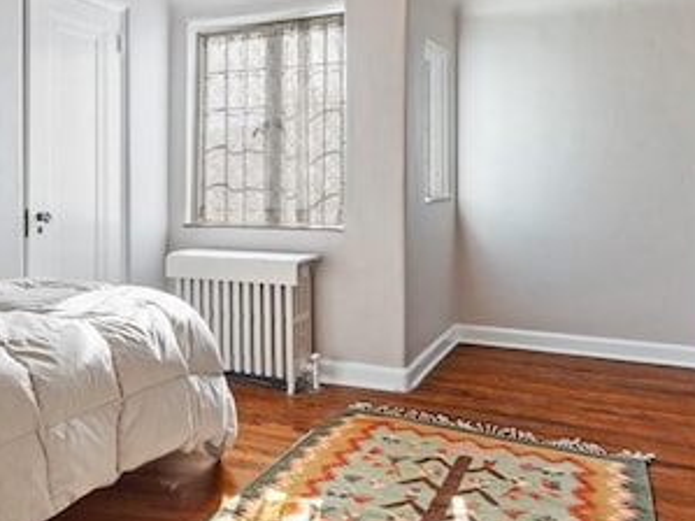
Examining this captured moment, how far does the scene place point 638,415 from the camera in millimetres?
3213

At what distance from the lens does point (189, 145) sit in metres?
3.93

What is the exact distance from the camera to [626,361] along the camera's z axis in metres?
4.11

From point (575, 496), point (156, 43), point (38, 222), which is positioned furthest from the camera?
point (156, 43)

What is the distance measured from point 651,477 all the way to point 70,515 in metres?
2.13

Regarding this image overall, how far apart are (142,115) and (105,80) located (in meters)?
0.33

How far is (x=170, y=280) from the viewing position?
3.85 m

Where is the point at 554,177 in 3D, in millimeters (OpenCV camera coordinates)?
(1390, -572, 4198)

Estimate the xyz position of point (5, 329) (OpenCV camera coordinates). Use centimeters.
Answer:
(-104, 20, 195)

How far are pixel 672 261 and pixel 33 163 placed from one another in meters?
3.74

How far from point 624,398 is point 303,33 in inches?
105

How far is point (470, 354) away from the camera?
4.24m

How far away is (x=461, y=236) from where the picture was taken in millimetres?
4517

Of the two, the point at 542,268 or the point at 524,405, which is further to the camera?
the point at 542,268

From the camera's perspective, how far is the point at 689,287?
397 cm

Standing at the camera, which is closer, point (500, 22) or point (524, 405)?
point (524, 405)

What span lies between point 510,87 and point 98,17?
2.66 m

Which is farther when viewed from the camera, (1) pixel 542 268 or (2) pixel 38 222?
(1) pixel 542 268

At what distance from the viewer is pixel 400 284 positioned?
11.4 ft

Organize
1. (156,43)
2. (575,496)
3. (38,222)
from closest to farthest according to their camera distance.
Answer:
1. (575,496)
2. (38,222)
3. (156,43)

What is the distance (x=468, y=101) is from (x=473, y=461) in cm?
259

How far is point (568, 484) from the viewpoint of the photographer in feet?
8.07

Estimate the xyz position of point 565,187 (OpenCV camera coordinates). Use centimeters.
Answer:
(146, -51, 418)
